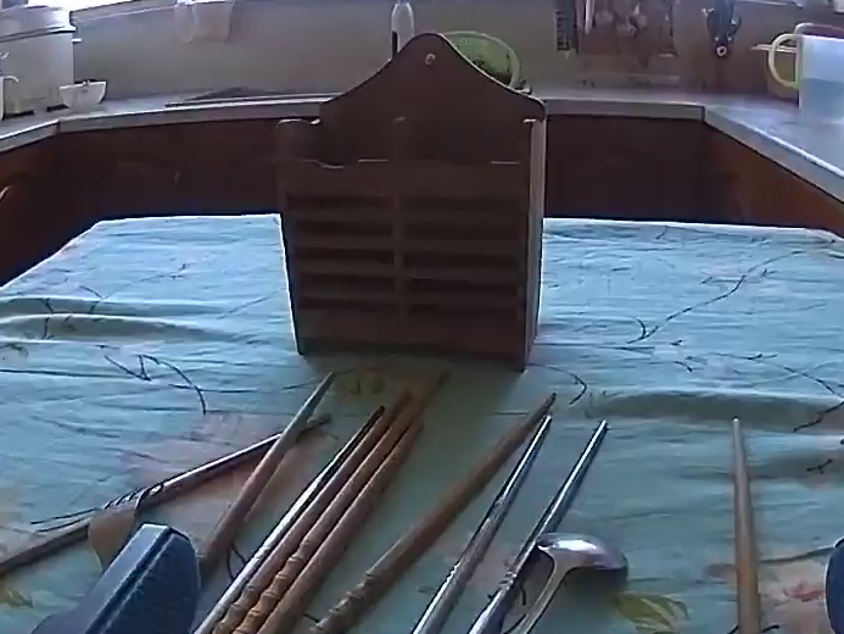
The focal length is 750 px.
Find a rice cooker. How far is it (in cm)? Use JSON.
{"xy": [38, 35], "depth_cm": 139.1}
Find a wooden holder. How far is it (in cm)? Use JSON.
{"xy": [409, 195], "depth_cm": 34.8}
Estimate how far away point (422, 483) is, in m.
0.275
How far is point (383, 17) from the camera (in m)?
1.725
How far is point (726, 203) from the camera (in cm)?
108.9
